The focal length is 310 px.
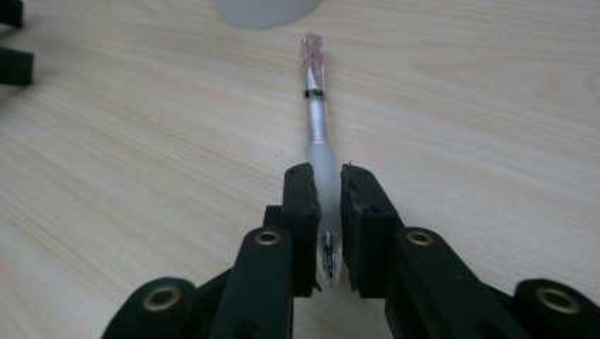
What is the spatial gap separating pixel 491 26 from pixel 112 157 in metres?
0.223

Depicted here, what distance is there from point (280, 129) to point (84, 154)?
10.7 cm

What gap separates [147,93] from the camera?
18.5 centimetres

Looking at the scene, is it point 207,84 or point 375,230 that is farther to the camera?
point 207,84

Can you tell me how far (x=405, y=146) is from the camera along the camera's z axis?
139 millimetres

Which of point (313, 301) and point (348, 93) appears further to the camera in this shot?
point (348, 93)

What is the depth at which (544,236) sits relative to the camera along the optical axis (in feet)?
0.361

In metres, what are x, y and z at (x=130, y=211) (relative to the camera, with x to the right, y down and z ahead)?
(-0.077, 0.019, 0.140)

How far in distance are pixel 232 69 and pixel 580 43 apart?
18.9cm

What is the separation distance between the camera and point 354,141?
145mm

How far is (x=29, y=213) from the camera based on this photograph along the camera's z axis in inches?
5.77

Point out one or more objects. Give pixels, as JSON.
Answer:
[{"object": "clear plastic pen", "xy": [319, 127]}]

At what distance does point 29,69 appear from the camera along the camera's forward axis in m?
0.202

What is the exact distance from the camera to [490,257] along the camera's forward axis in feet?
0.356

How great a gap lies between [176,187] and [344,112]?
0.293 ft

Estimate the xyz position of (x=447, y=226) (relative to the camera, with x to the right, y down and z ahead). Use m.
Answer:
(0.057, 0.022, 0.117)

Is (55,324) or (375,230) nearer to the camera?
(375,230)

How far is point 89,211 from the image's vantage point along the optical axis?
14.3 centimetres
